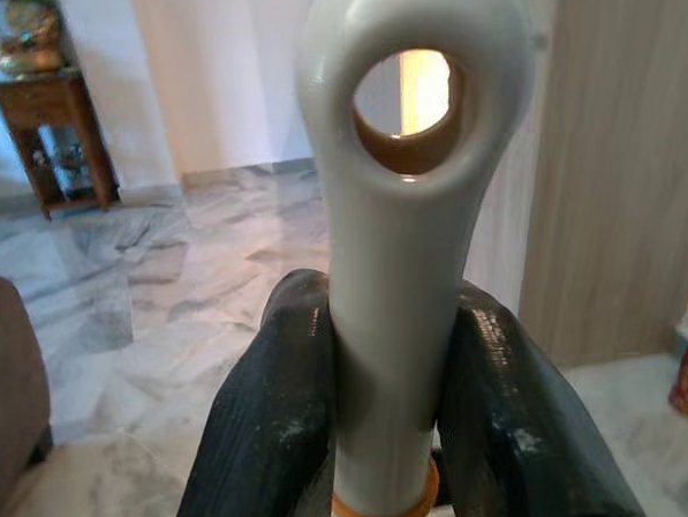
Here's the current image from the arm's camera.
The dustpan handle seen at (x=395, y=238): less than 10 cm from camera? yes
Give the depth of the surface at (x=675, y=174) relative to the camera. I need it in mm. 968 mm
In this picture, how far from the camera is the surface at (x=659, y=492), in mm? 881 mm
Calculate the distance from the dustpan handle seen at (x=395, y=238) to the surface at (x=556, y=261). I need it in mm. 1067 mm
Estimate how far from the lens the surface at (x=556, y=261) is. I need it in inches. 40.4 in
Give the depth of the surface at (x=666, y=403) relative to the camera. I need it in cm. 106.0 cm
